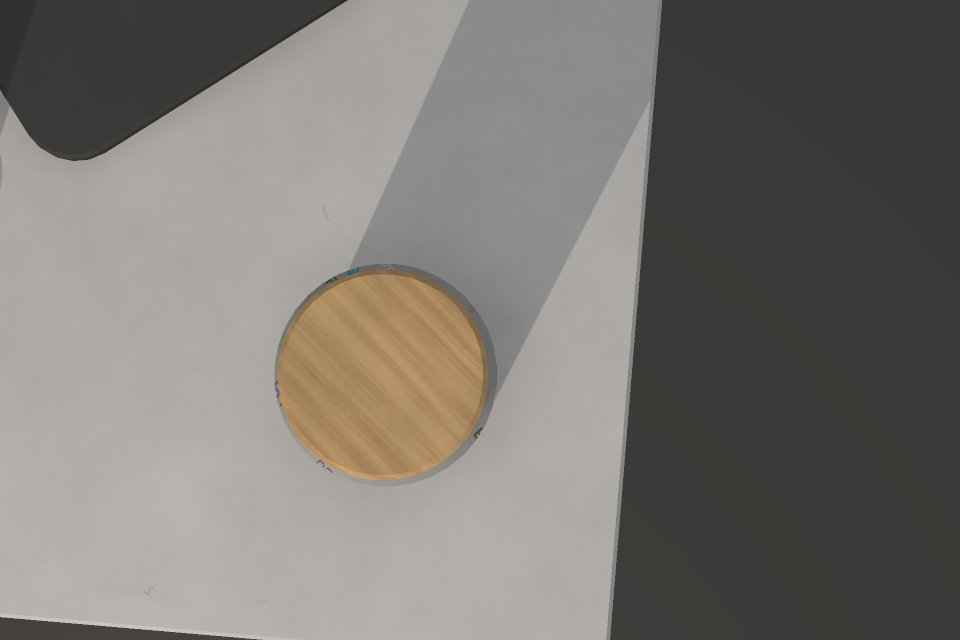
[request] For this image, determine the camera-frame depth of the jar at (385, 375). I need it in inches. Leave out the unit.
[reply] 25
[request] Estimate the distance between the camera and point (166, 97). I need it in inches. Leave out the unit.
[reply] 31
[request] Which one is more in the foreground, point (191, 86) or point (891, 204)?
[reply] point (191, 86)
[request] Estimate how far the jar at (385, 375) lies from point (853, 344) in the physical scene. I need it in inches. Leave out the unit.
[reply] 37
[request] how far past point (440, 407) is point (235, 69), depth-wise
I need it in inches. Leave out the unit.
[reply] 6
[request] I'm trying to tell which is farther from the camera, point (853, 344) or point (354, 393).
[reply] point (853, 344)
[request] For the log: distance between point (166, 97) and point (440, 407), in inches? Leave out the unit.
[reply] 10
